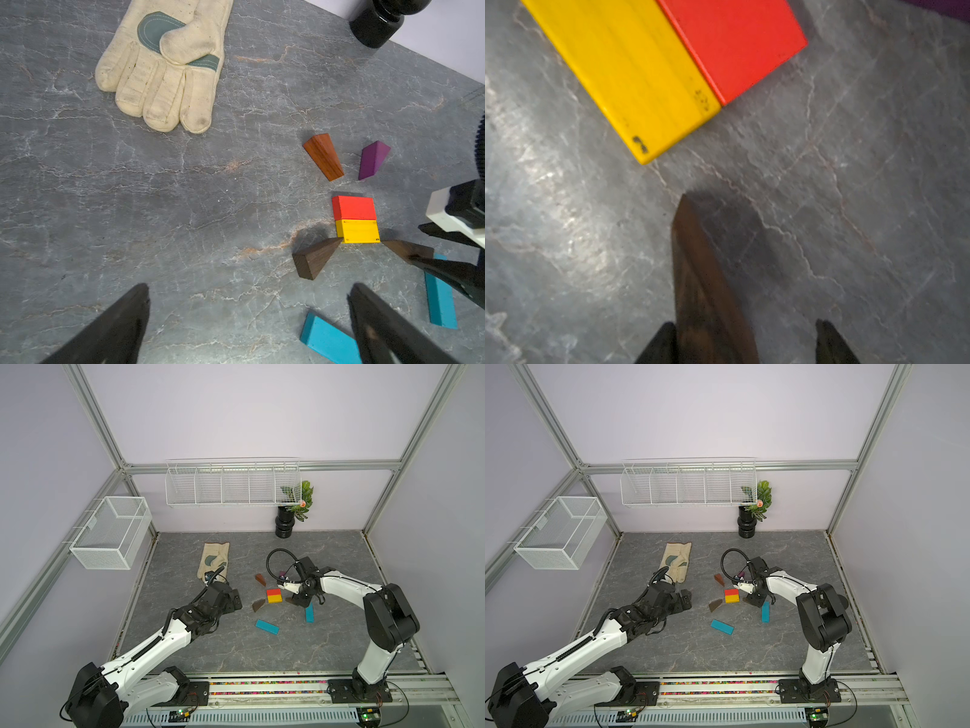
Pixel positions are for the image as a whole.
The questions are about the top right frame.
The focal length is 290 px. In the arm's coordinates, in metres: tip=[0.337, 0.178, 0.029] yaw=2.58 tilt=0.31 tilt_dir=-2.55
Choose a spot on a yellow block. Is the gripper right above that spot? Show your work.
Yellow block: pixel (605, 35)
Going straight down, the gripper lands at: (737, 310)
Gap right in the picture ≈ -0.037 m
Gap up in the picture ≈ 0.088 m
Picture right, in the arm's axes = (cos(yaw), sin(yaw)) = (cos(2.58), sin(2.58)) = (-0.846, 0.533)
Picture up, in the arm's axes = (-sin(yaw), cos(yaw)) = (-0.533, -0.846)
Move = gap right × picture right + gap up × picture up = -0.037 × (-0.846, 0.533) + 0.088 × (-0.533, -0.846) = (-0.016, -0.094) m
Target = tip + move = (0.337, 0.178) + (-0.016, -0.094) = (0.321, 0.084) m
Length of the move = √((-0.016)² + (-0.094)²) = 0.095 m
Lined up (within 0.02 m)? 0.095 ≥ 0.02, so no
